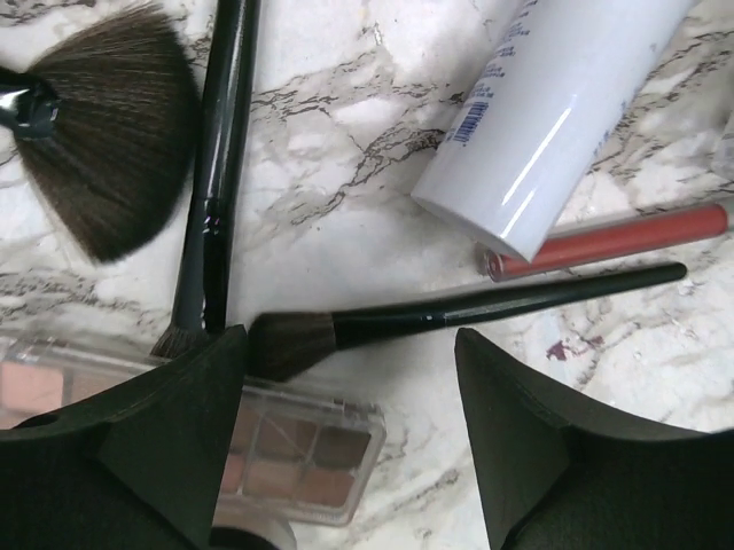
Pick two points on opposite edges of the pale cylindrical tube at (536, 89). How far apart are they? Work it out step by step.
Actual size ≈ 4.1 cm
Opposite edges: (491, 60), (608, 135)
Apparent size = √((608 − 491)² + (135 − 60)²) = 139 px
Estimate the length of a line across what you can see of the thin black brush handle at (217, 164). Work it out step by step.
Actual size ≈ 1.1 cm
Opposite edges: (204, 163), (241, 167)
Apparent size = √((241 − 204)² + (167 − 163)²) = 37 px
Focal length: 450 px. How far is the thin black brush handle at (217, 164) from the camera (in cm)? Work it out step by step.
Depth = focal length × actual size ÷ apparent size = 450 × 1.1 ÷ 37 = 13.4 cm
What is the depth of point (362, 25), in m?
0.149
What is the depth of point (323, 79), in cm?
15.0
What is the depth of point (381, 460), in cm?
18.3
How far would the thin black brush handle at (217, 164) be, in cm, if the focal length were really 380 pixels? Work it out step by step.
Depth = focal length × actual size ÷ apparent size = 380 × 1.1 ÷ 37 = 11.3 cm
